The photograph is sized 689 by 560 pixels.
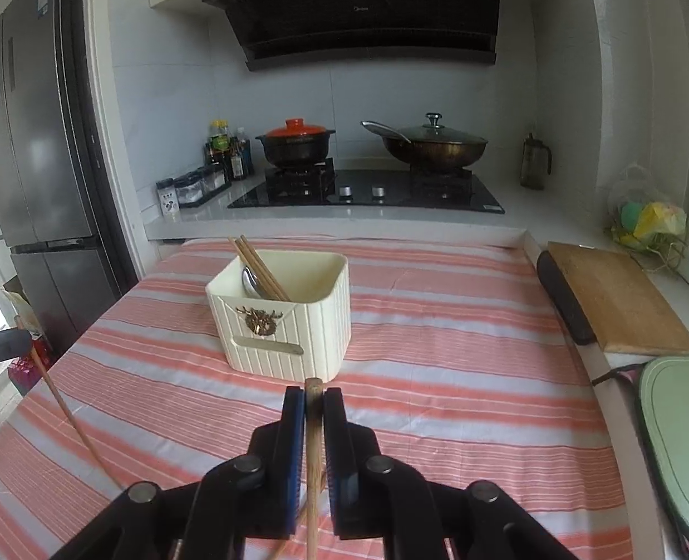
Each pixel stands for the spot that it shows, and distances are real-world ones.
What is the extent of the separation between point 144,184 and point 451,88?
109.0 cm

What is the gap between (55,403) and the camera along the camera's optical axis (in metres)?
0.364

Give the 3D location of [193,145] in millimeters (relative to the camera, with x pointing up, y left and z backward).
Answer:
(508, 542, -1104)

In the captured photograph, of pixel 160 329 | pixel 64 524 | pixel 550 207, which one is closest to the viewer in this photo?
pixel 64 524

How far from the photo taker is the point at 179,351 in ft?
1.566

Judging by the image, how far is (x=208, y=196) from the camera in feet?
3.430

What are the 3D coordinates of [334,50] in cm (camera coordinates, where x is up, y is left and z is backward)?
(80.2, 1.3, -99.8)

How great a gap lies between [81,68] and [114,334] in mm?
741

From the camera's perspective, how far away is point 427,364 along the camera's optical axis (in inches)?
17.24

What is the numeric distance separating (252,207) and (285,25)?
2.183 feet

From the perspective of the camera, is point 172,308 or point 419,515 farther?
point 172,308

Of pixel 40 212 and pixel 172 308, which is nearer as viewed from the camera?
pixel 172 308

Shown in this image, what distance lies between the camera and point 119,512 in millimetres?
45

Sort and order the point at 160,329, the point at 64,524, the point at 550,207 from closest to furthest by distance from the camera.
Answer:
1. the point at 64,524
2. the point at 160,329
3. the point at 550,207

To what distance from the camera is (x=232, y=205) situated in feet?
3.040

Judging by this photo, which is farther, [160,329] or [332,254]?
[160,329]

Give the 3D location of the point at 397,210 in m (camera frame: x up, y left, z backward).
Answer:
(0.169, -0.131, -0.820)

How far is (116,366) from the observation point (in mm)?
445

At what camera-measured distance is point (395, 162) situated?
1.249 m

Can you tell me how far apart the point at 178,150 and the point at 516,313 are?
111.0 centimetres

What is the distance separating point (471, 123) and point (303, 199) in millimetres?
717

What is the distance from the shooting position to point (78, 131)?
0.682 metres

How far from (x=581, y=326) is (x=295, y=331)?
407 mm
